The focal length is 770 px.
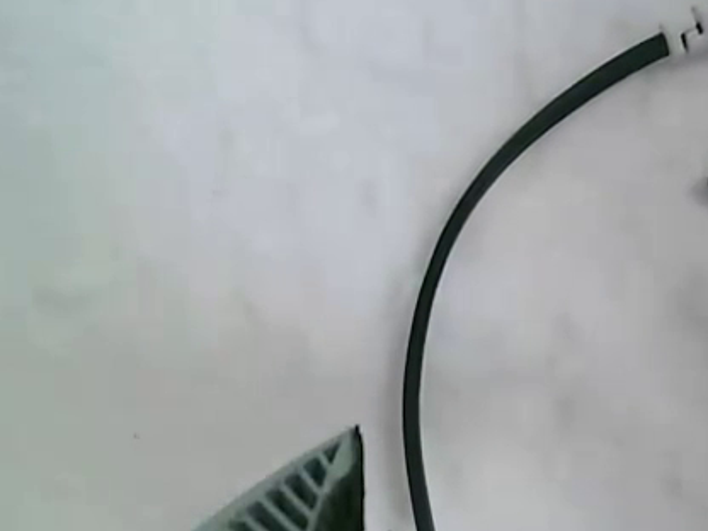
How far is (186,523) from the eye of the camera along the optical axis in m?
0.167

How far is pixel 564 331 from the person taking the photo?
15.7 centimetres

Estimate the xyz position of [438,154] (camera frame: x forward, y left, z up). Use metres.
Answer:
(0.167, -0.018, 0.024)

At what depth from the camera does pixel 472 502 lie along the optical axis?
15.6 cm

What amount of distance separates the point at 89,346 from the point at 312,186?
0.062 metres

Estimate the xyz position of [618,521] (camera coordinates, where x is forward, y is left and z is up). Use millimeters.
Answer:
(150, -54, -52)

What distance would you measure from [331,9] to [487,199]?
5.6 centimetres

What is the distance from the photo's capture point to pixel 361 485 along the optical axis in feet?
0.387

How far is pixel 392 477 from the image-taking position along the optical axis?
160mm

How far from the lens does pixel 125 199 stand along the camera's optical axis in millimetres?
180

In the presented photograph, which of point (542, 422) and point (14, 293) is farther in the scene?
point (14, 293)

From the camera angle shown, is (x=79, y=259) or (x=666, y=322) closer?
(x=666, y=322)

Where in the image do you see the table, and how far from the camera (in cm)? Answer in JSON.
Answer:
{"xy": [121, 162], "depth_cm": 18.1}

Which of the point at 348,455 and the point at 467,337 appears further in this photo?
the point at 467,337

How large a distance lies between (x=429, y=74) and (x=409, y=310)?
52 mm

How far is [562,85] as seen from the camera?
6.46 inches

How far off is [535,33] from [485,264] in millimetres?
51

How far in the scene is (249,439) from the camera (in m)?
0.167
